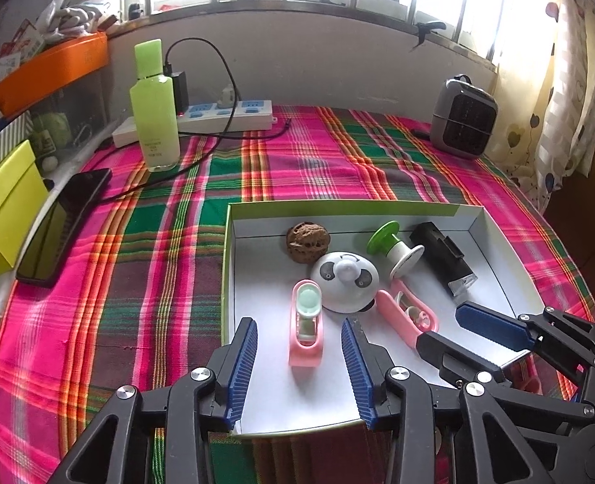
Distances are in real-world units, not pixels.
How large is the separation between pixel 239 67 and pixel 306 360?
0.529m

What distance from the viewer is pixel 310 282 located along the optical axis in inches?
6.05

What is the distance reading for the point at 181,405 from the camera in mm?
58

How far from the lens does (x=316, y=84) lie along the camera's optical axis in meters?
0.478

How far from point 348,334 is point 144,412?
0.085 meters

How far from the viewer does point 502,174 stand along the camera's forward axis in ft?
1.230

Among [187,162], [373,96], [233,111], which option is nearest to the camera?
[187,162]

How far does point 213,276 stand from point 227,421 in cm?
12.5

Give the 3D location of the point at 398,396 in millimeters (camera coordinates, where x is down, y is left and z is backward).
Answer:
(48, -32, -66)

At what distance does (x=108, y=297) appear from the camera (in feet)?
0.511

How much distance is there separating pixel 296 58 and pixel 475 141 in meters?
0.374

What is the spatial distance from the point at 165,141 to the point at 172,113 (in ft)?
0.108

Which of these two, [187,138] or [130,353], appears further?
[187,138]

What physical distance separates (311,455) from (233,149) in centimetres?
31.2

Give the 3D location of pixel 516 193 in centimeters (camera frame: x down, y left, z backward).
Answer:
(-9.3, -38.4, -32.9)

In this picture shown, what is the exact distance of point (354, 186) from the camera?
0.860 feet

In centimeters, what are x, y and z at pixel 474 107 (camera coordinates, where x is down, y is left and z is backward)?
(-22.2, -28.3, -30.2)

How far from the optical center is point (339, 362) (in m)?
0.140

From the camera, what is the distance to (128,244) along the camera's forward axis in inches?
7.45

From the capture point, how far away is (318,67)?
1.478 ft

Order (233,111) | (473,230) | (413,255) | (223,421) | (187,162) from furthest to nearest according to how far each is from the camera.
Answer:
(233,111) → (187,162) → (473,230) → (413,255) → (223,421)

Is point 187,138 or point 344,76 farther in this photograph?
point 344,76

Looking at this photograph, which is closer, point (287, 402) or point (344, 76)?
point (287, 402)
